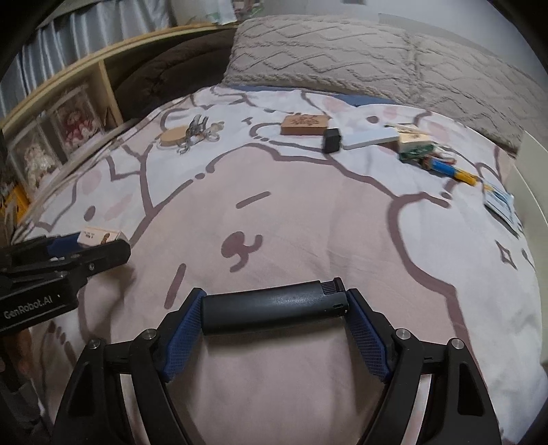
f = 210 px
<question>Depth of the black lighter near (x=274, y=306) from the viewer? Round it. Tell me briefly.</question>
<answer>Its depth is about 4 inches.</answer>
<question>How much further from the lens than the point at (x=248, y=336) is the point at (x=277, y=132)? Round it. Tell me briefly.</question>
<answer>About 8 inches.</answer>
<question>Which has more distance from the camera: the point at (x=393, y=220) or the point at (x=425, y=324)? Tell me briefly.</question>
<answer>The point at (x=393, y=220) lies farther out.</answer>
